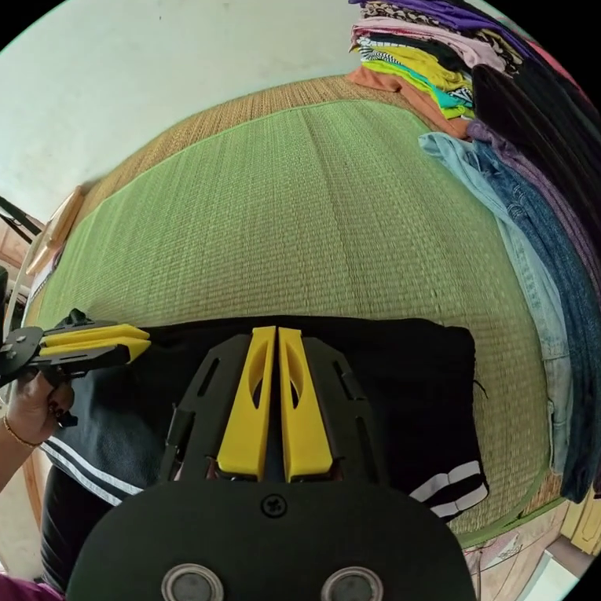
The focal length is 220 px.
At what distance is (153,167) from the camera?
54.0 centimetres

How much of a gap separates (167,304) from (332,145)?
40.6 centimetres

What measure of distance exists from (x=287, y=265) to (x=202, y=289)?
12.7 cm

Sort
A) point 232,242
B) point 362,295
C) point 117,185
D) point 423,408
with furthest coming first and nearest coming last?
point 117,185, point 232,242, point 362,295, point 423,408

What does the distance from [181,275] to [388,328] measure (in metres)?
0.304

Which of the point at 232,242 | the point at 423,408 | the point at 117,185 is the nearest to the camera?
the point at 423,408

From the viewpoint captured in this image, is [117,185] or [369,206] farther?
[117,185]

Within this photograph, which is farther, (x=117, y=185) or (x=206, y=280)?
(x=117, y=185)

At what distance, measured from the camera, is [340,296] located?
0.246 metres

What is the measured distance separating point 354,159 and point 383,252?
0.672 ft

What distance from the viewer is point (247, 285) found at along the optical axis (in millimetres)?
280

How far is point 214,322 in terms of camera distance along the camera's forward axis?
26.0 cm

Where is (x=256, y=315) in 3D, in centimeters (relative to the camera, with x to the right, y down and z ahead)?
(-5.2, 1.7, 25.9)

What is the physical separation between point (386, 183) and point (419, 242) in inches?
4.55

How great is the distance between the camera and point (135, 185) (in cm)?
53.1

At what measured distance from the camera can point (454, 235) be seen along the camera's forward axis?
0.826ft

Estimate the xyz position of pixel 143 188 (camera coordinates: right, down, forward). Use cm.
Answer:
(-43.6, -34.5, 50.1)

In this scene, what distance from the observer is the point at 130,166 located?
635mm

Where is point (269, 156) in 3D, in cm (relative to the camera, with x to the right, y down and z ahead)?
(-5.3, -28.7, 39.3)

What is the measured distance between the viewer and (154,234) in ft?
1.274

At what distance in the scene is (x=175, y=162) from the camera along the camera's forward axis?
503 millimetres

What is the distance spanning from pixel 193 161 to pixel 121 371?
0.515 meters

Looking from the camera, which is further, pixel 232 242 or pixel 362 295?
pixel 232 242
